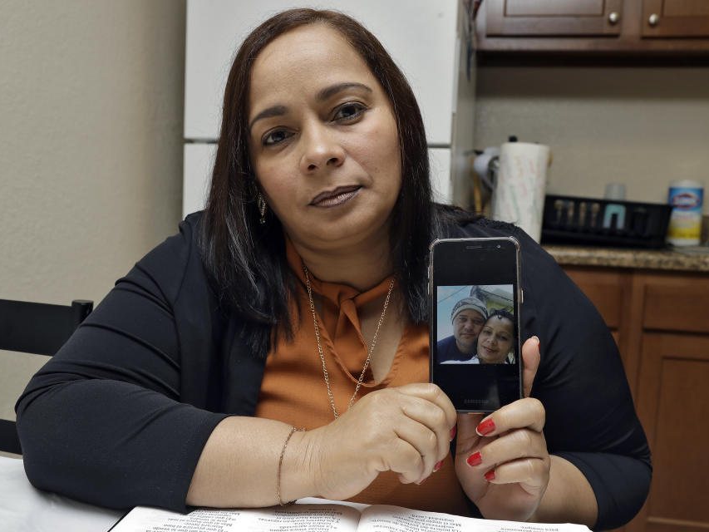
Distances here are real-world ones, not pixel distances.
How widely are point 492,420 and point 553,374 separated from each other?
0.79 feet

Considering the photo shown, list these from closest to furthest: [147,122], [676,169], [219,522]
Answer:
[219,522]
[147,122]
[676,169]

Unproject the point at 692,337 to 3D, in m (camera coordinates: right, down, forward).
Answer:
(0.97, 0.20, 1.77)

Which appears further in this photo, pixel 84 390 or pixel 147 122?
pixel 147 122

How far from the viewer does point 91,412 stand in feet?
1.98

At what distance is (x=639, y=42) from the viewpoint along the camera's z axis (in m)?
2.05

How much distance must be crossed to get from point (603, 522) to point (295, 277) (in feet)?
1.61

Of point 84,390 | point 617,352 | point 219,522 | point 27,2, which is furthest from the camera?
point 27,2

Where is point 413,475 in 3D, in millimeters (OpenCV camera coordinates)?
(52, 183, 539)

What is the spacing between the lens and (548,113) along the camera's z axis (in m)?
2.41

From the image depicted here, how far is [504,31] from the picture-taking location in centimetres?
211

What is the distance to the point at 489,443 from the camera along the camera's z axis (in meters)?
0.55

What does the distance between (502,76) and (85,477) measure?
7.38 feet

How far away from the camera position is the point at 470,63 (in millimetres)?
1948

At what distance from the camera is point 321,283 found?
0.87 m

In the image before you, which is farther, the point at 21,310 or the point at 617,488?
the point at 21,310

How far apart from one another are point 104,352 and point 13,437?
9.7 inches

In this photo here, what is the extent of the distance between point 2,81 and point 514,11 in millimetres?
1605

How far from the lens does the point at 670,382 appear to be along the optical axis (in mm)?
1789

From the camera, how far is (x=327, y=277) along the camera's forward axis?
2.85ft

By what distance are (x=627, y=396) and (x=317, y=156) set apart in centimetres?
48

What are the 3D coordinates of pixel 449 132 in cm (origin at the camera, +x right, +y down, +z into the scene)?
(25, -35, 160)

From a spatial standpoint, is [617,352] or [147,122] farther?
[147,122]
